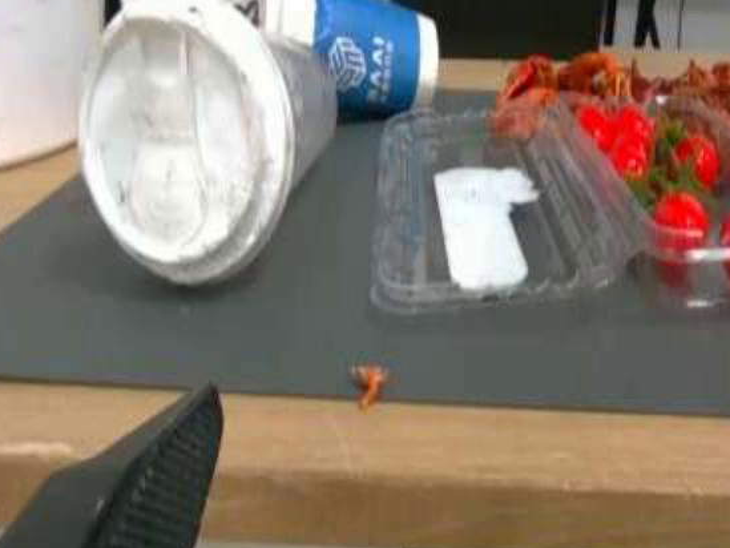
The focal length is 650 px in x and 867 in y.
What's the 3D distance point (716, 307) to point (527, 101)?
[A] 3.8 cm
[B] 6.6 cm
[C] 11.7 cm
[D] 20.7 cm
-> [D]
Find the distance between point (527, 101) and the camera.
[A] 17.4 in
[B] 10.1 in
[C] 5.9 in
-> [A]
